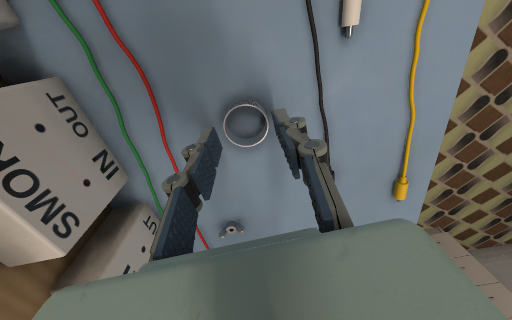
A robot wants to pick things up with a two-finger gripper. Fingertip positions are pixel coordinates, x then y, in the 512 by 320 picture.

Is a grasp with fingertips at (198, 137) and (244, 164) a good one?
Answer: No

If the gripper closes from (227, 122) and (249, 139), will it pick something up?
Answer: No

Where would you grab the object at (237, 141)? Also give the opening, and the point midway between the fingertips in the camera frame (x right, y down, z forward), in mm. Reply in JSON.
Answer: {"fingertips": [[213, 122], [278, 121]], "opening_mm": 68, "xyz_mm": [-10, -40, 209]}

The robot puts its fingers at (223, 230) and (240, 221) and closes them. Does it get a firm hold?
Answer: No

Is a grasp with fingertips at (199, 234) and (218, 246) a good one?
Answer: No

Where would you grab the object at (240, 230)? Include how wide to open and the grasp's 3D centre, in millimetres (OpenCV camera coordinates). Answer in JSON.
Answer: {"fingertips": [[217, 233], [247, 218]], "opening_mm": 55, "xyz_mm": [-35, 97, 291]}

